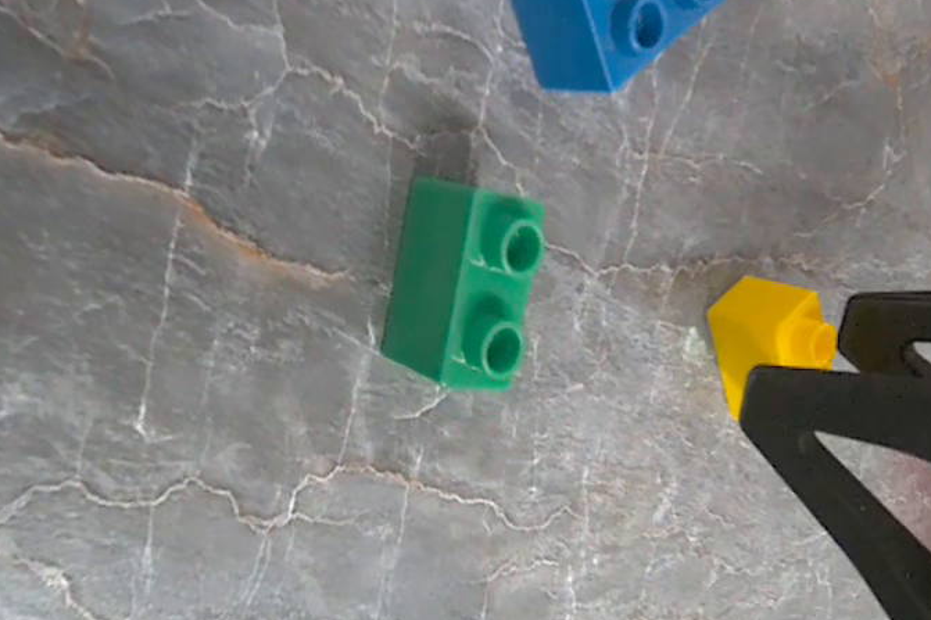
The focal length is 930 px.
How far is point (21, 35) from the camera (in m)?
0.126
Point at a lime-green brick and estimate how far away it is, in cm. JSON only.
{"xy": [475, 236], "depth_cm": 15.2}
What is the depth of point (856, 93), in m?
0.231
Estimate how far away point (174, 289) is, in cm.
14.5
